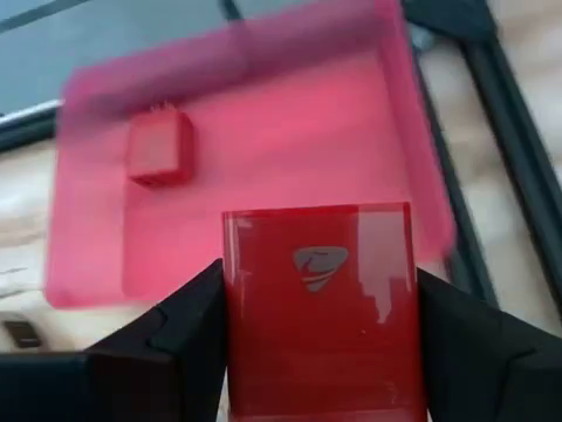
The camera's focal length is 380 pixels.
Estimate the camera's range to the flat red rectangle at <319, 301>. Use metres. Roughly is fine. The distance between the camera and the flat red rectangle at <319, 301> comes out to 0.08 meters.
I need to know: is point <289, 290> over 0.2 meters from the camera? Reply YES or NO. NO.
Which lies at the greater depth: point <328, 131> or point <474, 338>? Of point <328, 131> and point <474, 338>, the more remote from the camera is point <328, 131>.
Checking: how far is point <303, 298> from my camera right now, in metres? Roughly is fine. The camera is separated from point <303, 298> by 0.08 meters.
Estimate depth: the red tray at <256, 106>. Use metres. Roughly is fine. Along the camera's viewing axis, the red tray at <256, 106> is 0.33 meters out.
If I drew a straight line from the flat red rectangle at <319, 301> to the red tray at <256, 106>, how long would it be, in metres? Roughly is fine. Going straight from the flat red rectangle at <319, 301> to the red tray at <256, 106> covers 0.27 meters.
